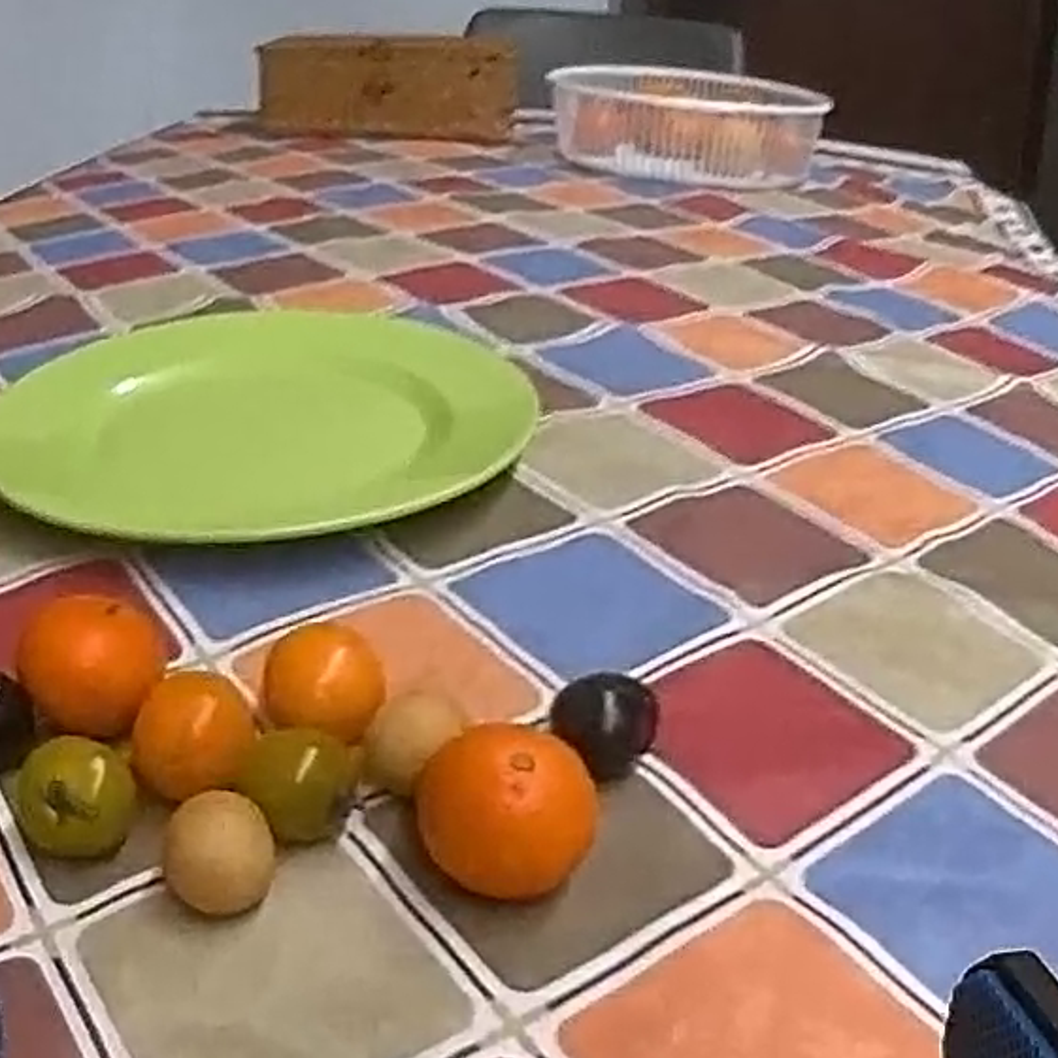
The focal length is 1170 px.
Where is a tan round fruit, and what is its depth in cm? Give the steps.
Position in the image: (221, 859)
Edges: (218, 791), (218, 917)
Size in pixels = 917 - 791 = 126 px
Physical size ≈ 2.8 cm
Depth = focal length × physical size / size in pixels = 1170 × 2.8 / 126 = 26.0 cm
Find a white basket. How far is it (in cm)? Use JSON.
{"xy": [619, 117], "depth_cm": 92.0}
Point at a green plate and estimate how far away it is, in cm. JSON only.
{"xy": [242, 425], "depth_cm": 46.4}
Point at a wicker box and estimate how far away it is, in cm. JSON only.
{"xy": [315, 83], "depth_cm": 106.1}
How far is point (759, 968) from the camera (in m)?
0.243
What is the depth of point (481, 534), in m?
0.402
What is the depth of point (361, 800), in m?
0.286
